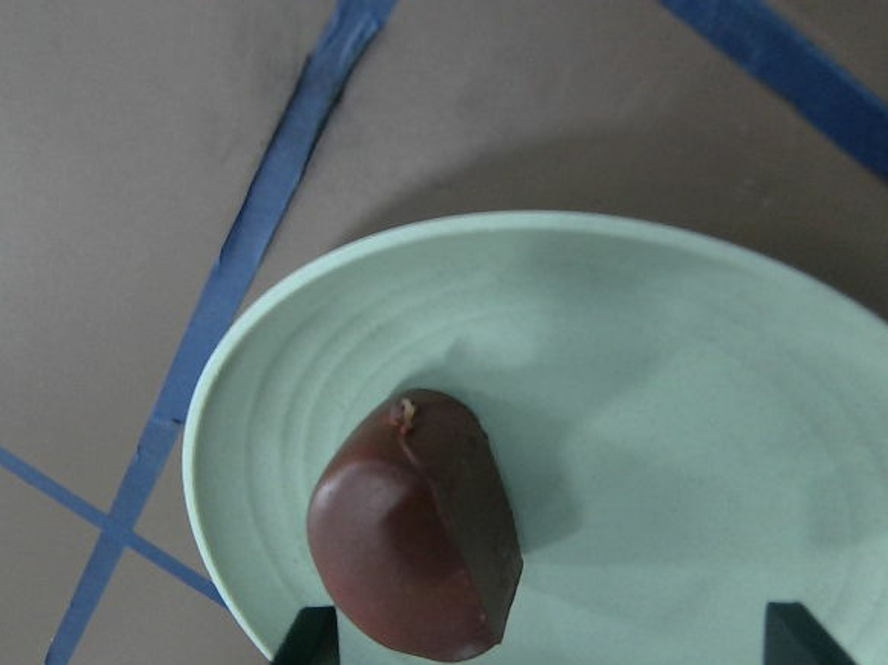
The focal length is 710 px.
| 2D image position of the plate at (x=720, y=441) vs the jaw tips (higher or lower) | higher |
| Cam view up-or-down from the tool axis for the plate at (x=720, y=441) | up |
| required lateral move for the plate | right |
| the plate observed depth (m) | 0.16 |
